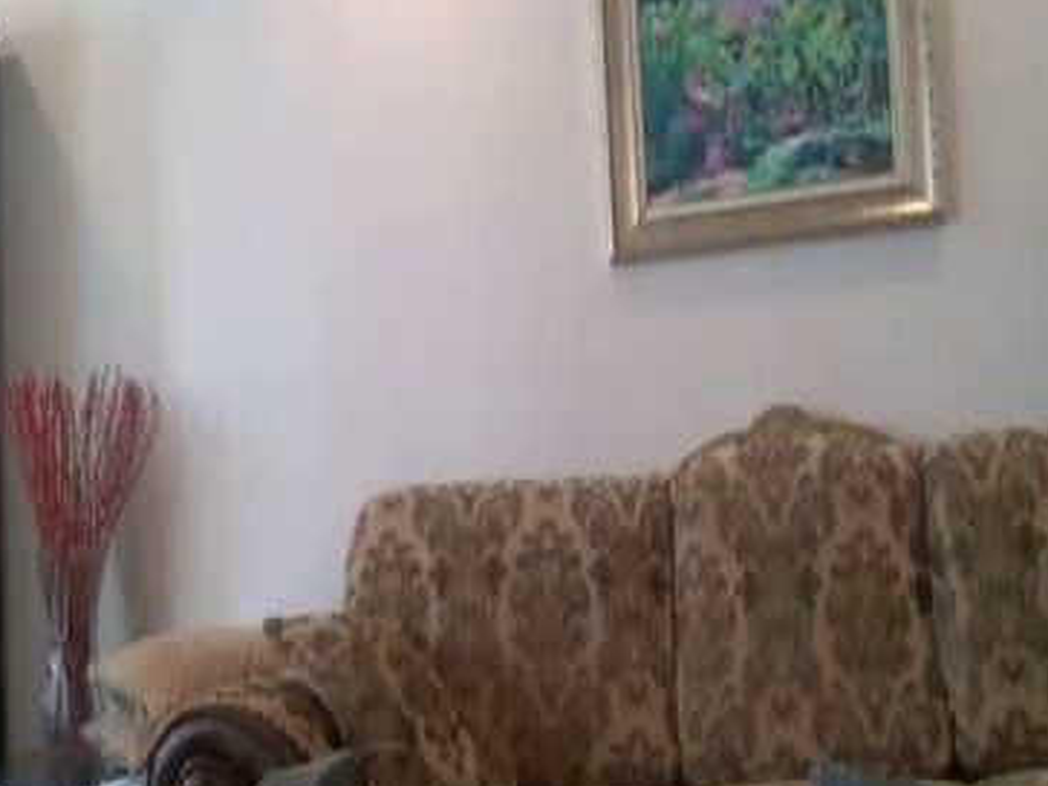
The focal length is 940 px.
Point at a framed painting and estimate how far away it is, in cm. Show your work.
Pixel: (769, 50)
Opposite edges: (607, 77), (930, 56)
Size in the image = sqrt((930 - 607)^2 + (77 - 56)^2) = 324 px
True size ≈ 76.2 cm
Depth = focal length * true size / size in the image = 940 * 76.2 / 324 = 221.1 cm
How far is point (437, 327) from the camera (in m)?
2.423
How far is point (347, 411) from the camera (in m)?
2.460
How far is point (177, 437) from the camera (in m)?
2.555
